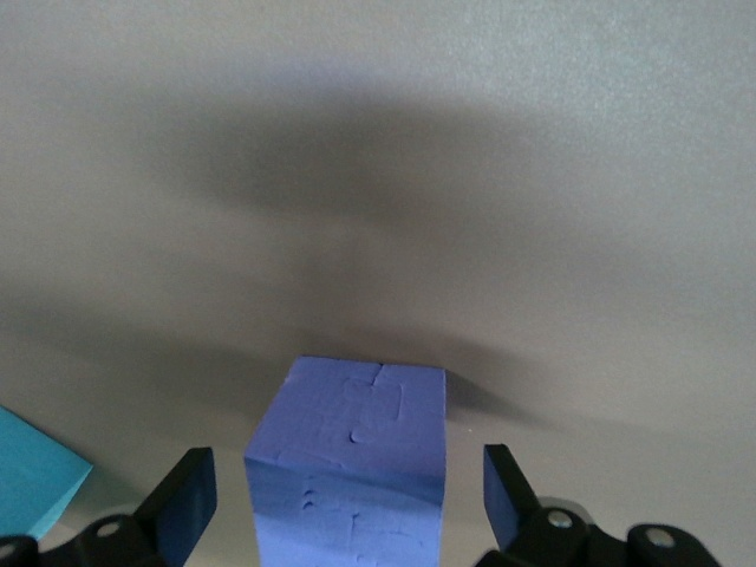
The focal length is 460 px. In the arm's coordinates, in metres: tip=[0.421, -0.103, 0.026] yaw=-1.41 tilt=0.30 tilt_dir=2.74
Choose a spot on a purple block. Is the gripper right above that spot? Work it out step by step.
Purple block: pixel (354, 461)
Going straight down, the gripper lands at: (350, 451)
Offset right in the picture ~ 0.007 m
Offset up in the picture ~ 0.017 m, ignoring height (the point only appears below the landing spot because of the viewpoint)
Picture right, in the arm's axes = (cos(yaw), sin(yaw)) = (cos(-1.41), sin(-1.41)) = (0.160, -0.987)
Picture up, in the arm's axes = (-sin(yaw), cos(yaw)) = (0.987, 0.160)
Move = offset right * picture right + offset up * picture up = 0.007 * (0.160, -0.987) + 0.017 * (0.987, 0.160) = (0.018, -0.004) m
Goal = tip + move = (0.421, -0.103) + (0.018, -0.004) = (0.439, -0.107) m
Distance to move = sqrt(0.018**2 + (-0.004)**2) = 0.018 m
Lined up (within 0.02 m)? 0.018 < 0.02, so yes
